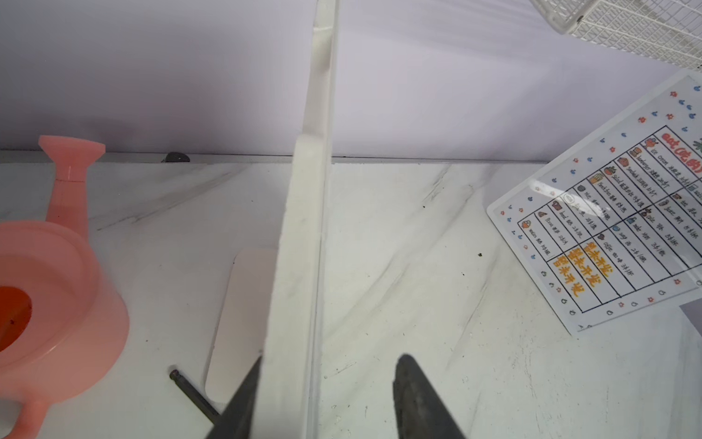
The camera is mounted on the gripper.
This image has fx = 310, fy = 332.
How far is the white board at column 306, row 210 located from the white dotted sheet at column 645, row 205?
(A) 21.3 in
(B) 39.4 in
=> (A) 21.3 in
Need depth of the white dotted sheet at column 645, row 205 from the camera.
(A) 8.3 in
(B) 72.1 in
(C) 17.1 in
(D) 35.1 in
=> (C) 17.1 in
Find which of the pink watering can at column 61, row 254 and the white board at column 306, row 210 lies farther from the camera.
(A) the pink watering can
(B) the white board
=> (A) the pink watering can
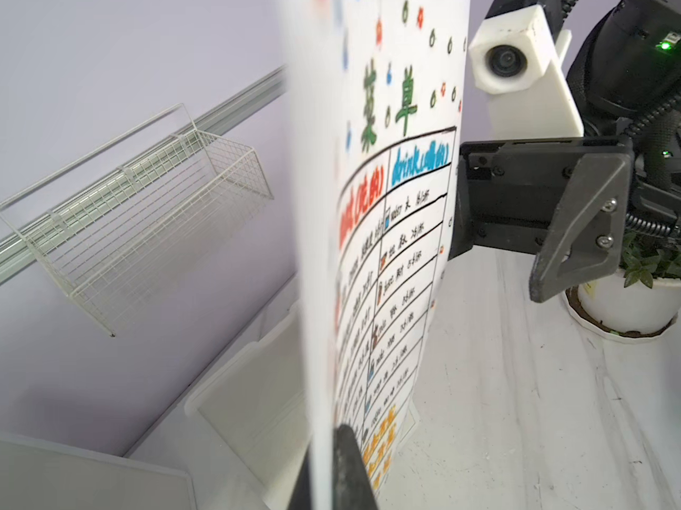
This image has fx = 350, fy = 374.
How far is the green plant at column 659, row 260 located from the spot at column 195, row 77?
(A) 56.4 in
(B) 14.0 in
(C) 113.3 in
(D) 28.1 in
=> (D) 28.1 in
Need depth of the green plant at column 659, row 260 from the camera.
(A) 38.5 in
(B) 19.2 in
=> (B) 19.2 in
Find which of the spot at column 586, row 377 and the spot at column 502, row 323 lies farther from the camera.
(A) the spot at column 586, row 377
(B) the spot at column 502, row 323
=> (B) the spot at column 502, row 323
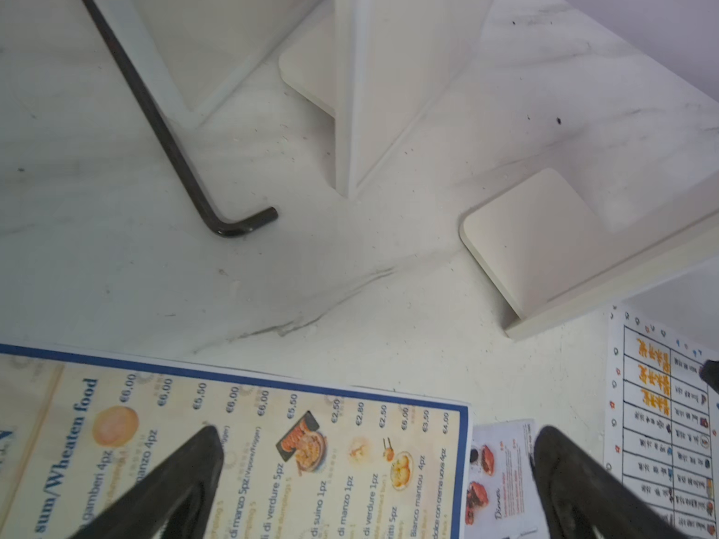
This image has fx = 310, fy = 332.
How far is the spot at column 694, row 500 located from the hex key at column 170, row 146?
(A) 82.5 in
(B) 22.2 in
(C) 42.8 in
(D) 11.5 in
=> (B) 22.2 in
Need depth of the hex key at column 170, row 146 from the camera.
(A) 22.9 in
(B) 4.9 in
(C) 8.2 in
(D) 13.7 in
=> (C) 8.2 in
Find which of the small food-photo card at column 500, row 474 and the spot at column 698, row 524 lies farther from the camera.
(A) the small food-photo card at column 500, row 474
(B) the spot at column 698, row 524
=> (B) the spot at column 698, row 524
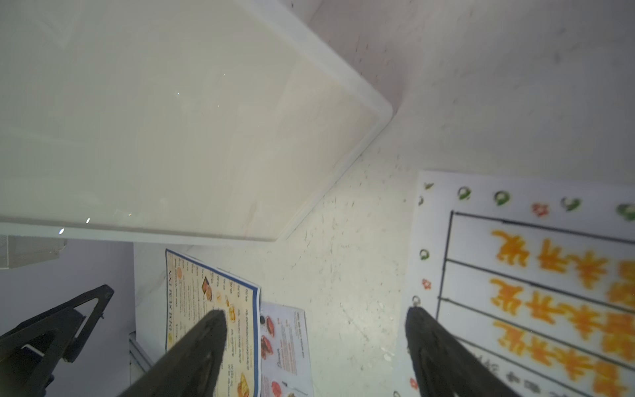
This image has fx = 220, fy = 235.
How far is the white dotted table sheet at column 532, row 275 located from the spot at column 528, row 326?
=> 1.1 in
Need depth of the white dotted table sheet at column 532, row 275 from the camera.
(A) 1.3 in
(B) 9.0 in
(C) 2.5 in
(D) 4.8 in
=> (D) 4.8 in
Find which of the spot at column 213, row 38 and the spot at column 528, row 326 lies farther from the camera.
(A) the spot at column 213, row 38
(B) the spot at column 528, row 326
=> (B) the spot at column 528, row 326
